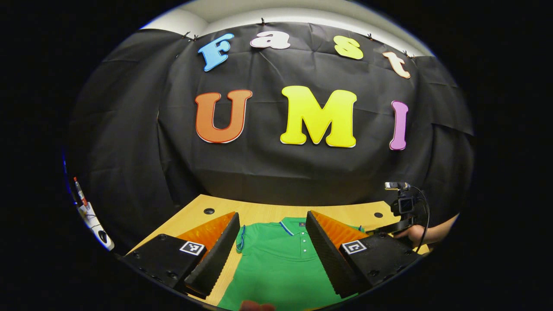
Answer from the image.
Query: How far are the spot at (190, 69) and the spot at (177, 218) from each other in meters? A rough figure will do.
Result: 0.90 meters
Query: From where this photo was taken, how far away is the spot at (190, 69) in meters? A rough figure will do.
Result: 0.53 meters
Query: Is the spot at (302, 239) nearer to the point the photo was taken from than the spot at (291, 228)? Write 1 for yes and 0 for no.
Result: 1
Query: I'd like the distance from the camera to the spot at (284, 85). Give it in meters. A rough figure will do.
Result: 0.55 meters
